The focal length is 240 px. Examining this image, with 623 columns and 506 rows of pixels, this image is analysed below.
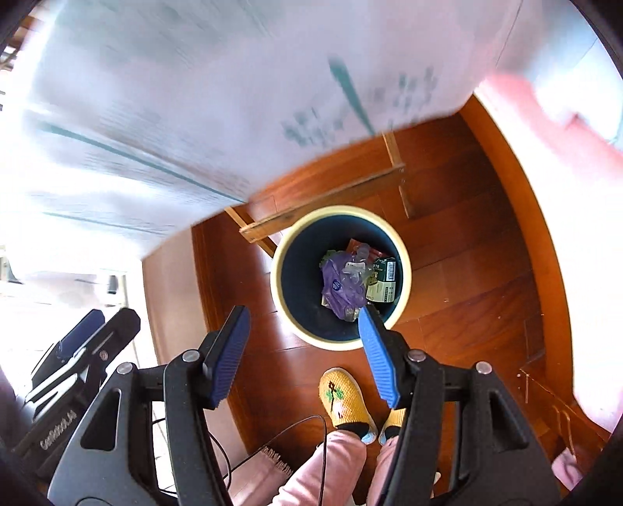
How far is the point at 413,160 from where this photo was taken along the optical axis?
1.945 feet

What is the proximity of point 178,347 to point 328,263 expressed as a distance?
0.497 meters

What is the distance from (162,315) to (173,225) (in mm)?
534

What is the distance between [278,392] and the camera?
0.660m

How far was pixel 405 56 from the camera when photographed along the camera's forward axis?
6.7 cm

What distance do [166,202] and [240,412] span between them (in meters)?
0.845

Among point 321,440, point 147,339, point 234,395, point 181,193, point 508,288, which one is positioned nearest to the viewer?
point 181,193

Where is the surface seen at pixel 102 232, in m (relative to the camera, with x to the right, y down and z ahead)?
(-0.170, -0.009, 0.146)

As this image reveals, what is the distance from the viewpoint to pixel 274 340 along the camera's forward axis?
2.275 feet

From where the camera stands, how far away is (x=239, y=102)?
0.079 metres

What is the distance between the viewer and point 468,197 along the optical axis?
0.514 m

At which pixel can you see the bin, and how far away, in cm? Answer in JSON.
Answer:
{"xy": [280, 269], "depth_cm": 44.2}

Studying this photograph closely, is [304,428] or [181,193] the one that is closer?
[181,193]

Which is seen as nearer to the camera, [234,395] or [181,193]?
[181,193]

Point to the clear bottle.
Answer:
(352, 273)

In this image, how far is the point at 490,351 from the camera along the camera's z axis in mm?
435

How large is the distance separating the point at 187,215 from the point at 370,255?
425mm

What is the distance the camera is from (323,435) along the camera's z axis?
22.49 inches

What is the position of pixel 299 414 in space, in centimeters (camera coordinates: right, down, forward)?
(-1.8, 54.2, 61.7)
